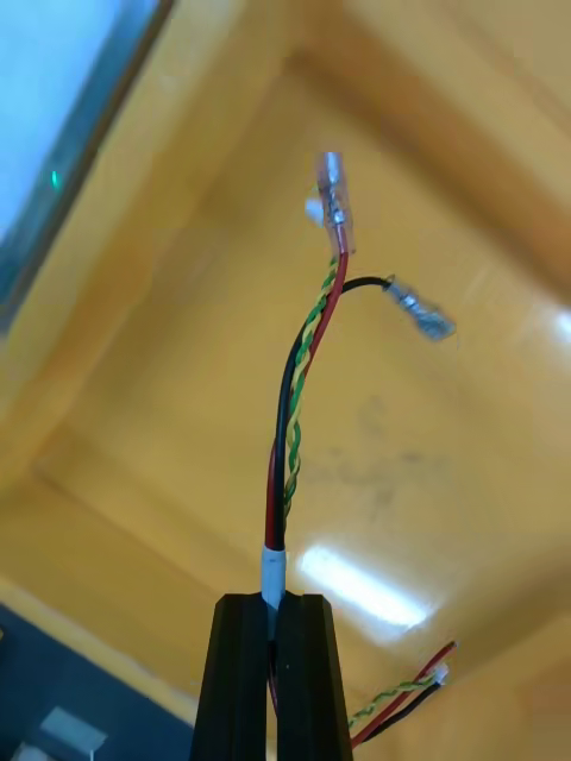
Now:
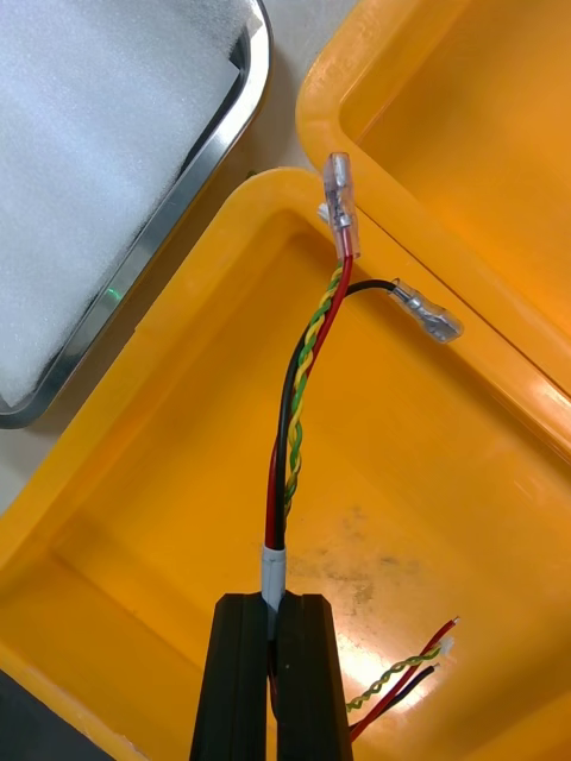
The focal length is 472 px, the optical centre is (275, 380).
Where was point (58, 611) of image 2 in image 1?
[45, 530]
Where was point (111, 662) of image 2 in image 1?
[107, 582]
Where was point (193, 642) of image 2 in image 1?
[196, 560]
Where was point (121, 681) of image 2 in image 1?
[120, 601]
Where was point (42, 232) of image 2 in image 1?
out of view
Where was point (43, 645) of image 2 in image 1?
[29, 564]
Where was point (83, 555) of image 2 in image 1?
[69, 472]
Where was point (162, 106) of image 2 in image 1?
out of view
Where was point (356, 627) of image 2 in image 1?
[374, 534]
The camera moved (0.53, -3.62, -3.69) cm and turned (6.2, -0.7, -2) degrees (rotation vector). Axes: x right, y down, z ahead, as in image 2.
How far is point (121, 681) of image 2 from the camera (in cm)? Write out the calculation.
Match in image 1: (120, 601)
Lens distortion: too large to triangulate
Depth ~ 28.3 cm
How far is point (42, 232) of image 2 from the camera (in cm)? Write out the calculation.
Match in image 1: out of view, so can't triangulate
Depth ~ 25.0 cm
